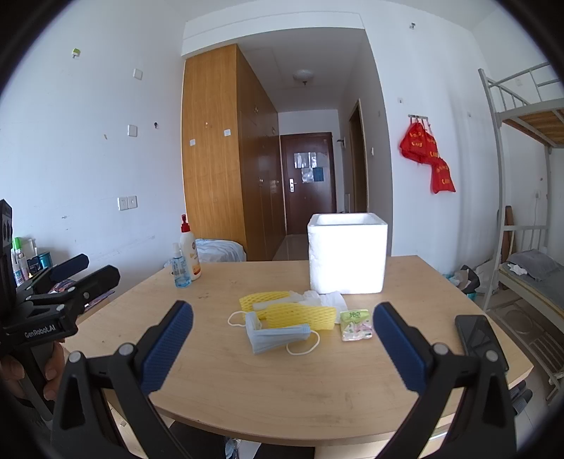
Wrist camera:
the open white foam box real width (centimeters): 16.9
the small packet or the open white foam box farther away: open white foam box
